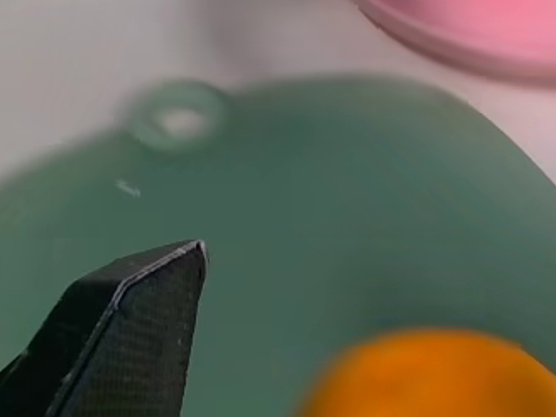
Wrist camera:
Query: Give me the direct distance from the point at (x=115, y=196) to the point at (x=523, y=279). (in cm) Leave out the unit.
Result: 13.4
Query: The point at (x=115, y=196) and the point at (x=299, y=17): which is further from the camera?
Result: point at (x=299, y=17)
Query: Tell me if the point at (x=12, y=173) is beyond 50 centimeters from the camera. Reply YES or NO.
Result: NO.
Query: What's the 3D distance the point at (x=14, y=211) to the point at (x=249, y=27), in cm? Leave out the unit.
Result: 11.9
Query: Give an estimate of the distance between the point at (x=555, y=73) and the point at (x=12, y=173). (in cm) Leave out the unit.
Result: 20.3
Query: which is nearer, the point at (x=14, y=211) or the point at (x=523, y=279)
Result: point at (x=523, y=279)
